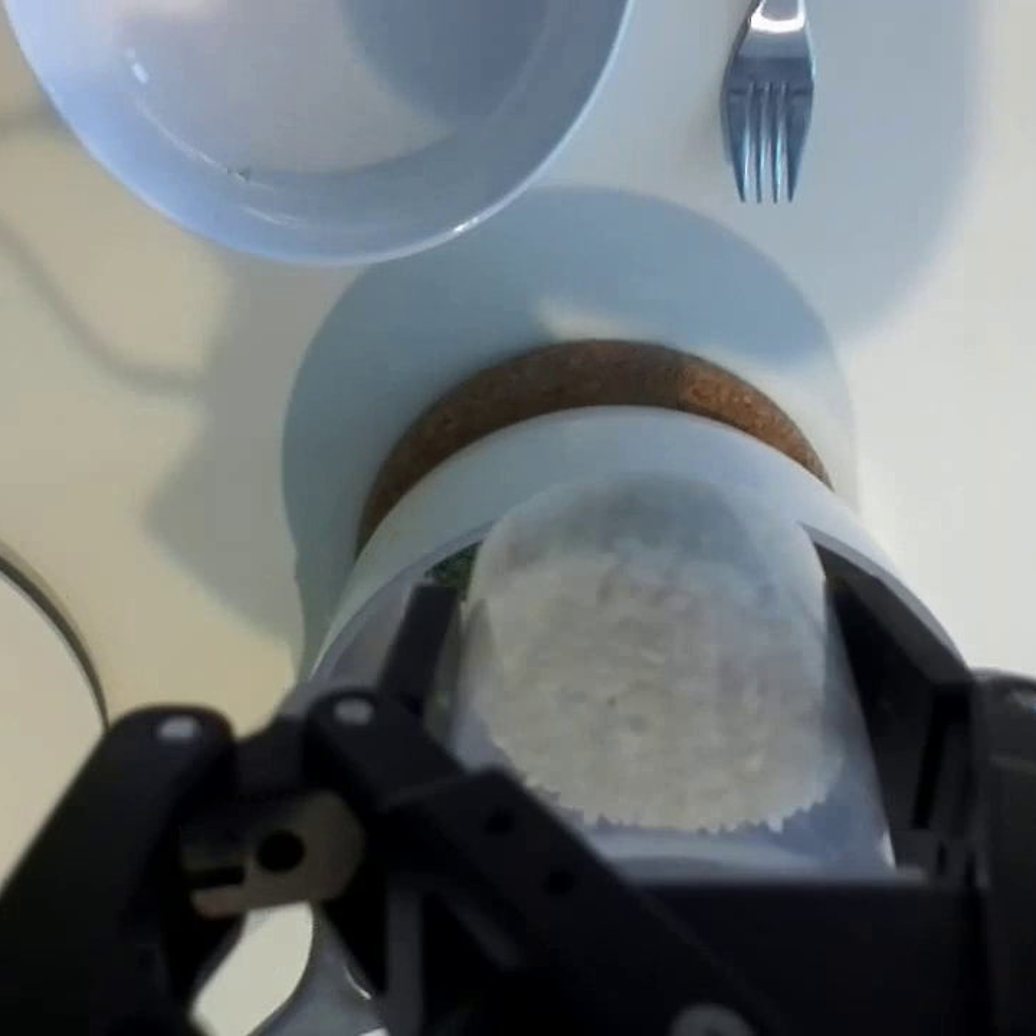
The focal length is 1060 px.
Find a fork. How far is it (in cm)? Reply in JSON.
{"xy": [770, 66], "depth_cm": 33.8}
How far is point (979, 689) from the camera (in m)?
0.128
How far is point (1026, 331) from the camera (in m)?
0.367
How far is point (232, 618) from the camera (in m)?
0.429
